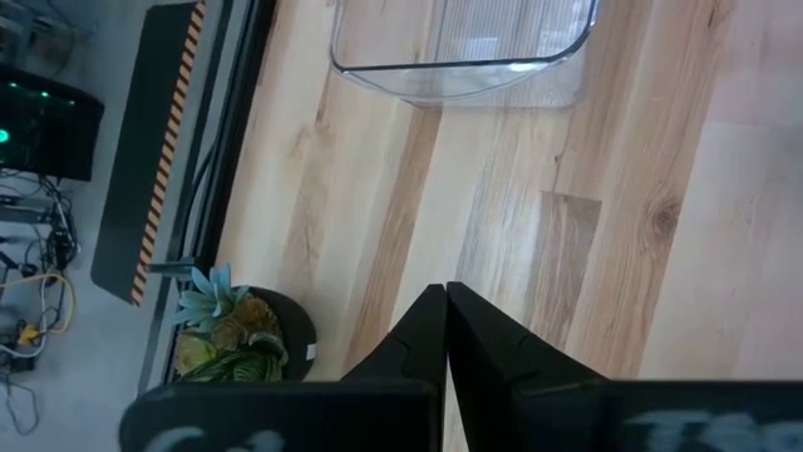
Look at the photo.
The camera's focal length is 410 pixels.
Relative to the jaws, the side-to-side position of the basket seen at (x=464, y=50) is 0.036 m to the right.
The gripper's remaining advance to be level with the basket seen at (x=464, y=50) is 0.258 m.
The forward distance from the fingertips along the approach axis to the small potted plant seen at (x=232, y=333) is 0.142 m.
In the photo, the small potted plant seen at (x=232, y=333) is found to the left of the gripper.
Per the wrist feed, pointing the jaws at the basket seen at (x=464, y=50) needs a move up.
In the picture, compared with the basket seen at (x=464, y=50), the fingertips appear lower.
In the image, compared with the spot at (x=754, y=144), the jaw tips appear lower.
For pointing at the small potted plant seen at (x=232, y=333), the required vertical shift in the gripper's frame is down.
